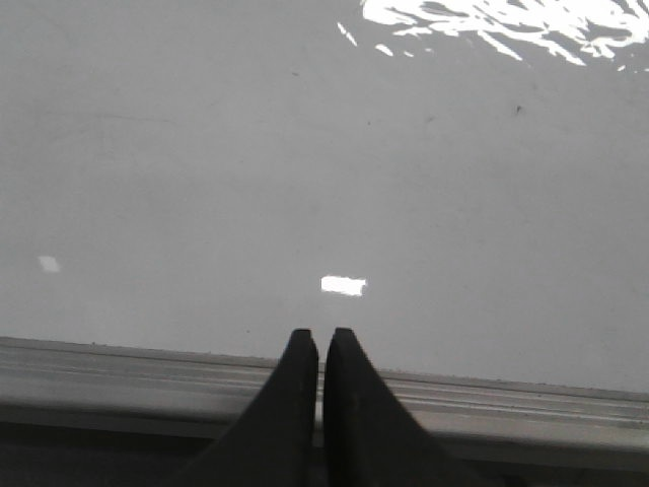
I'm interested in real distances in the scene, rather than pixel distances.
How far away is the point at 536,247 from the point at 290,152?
85 mm

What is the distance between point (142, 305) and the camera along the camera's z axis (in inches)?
6.08

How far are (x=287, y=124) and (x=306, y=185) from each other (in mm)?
21

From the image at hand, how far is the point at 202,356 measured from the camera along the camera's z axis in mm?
153

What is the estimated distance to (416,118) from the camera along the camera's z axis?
0.535 feet

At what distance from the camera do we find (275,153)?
0.160 m

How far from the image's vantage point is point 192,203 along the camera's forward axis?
0.157m

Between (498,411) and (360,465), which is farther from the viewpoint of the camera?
(498,411)

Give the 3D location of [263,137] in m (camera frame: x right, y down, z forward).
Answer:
(-0.020, -0.027, 0.160)

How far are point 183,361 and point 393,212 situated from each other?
0.261ft

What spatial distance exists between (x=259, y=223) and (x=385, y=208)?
4.1 centimetres

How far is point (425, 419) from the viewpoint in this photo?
151 millimetres

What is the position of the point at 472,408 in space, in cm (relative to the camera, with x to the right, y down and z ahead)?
(4.6, 5.8, 15.7)

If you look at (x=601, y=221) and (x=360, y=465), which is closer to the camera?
(x=360, y=465)

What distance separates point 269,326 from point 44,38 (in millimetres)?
114

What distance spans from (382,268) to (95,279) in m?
0.089

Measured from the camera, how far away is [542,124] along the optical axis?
0.165 metres

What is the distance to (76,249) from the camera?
6.08 inches

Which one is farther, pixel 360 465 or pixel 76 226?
pixel 76 226

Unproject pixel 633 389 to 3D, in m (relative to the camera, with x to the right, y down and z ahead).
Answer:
(0.098, 0.052, 0.160)

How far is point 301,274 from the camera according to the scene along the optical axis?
15.7 cm
